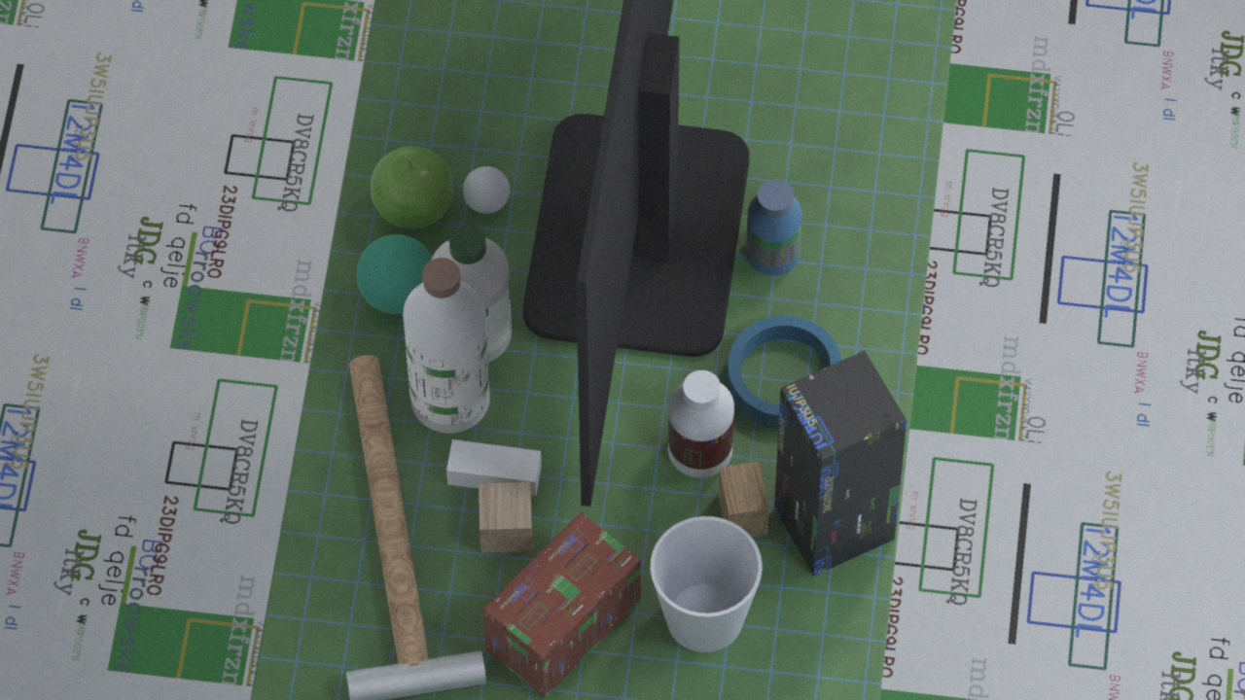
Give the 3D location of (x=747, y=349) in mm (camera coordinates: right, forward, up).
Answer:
(104, 4105, 0)

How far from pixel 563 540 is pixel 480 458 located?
0.133m

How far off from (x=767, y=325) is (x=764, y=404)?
2.97 inches

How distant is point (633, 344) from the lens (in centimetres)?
411.0

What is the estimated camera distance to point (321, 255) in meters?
5.159

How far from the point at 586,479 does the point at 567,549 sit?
0.200 ft

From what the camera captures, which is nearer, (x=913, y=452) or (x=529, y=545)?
(x=529, y=545)

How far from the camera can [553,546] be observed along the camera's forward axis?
394.4 centimetres

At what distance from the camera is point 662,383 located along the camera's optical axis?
410.3cm

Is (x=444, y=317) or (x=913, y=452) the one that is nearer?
(x=444, y=317)

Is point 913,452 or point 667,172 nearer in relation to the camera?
point 667,172

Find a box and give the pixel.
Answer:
(562, 604)

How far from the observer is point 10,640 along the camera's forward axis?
4945 millimetres

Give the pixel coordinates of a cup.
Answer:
(705, 580)

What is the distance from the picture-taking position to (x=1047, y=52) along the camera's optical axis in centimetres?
527.6

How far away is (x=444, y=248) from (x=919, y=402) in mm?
1147

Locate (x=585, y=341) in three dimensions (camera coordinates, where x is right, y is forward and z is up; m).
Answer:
(-0.028, 3.724, 0.006)

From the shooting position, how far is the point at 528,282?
413.9 cm

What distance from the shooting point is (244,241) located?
5167 mm
